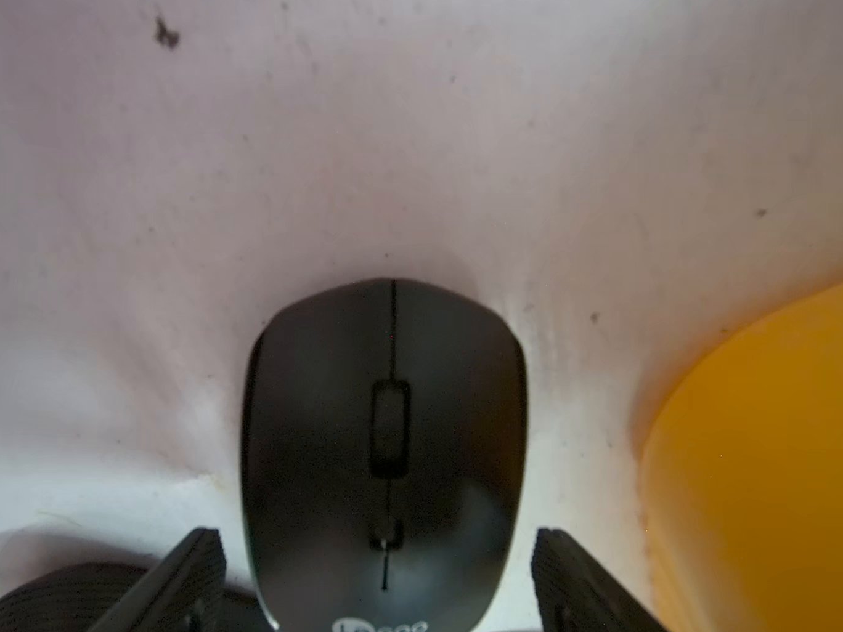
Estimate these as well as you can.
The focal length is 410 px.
Q1. If I want the fingers aimed exactly at the black mice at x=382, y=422, how do I shift them without going forward (millimetres)? Number only. Positive means right and down.
A1. (2, -38)

